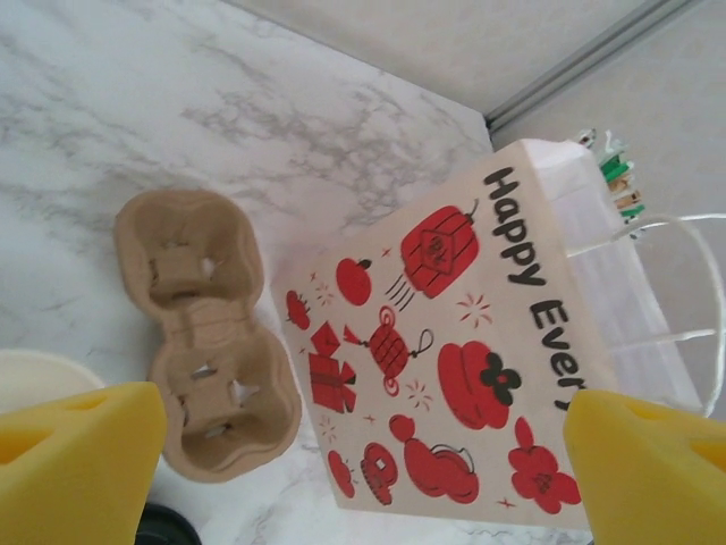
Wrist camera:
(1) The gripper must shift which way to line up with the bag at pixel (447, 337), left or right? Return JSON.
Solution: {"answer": "right"}
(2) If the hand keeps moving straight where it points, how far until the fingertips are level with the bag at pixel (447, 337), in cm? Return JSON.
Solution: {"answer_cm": 15.4}
